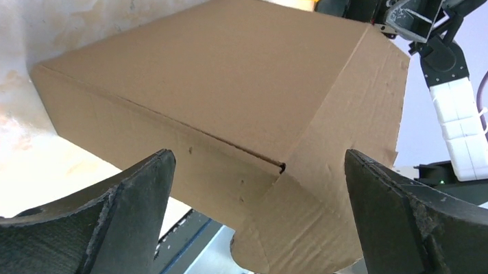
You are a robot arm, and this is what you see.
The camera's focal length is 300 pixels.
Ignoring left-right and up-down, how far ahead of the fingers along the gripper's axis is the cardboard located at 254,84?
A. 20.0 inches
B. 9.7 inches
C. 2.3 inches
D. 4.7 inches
C
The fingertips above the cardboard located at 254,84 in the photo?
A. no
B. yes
A
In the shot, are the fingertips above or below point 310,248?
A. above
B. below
A
